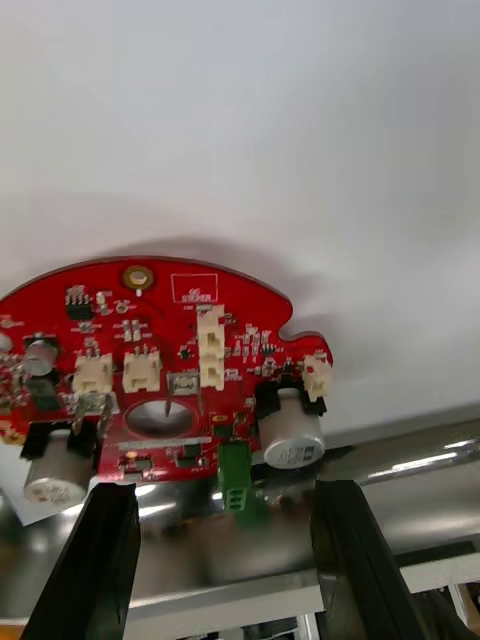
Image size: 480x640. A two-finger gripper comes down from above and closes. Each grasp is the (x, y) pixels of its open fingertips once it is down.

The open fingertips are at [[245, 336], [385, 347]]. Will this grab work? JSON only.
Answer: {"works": false, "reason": "misses"}

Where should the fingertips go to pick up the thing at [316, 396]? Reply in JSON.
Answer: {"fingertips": [[215, 400], [358, 396]]}

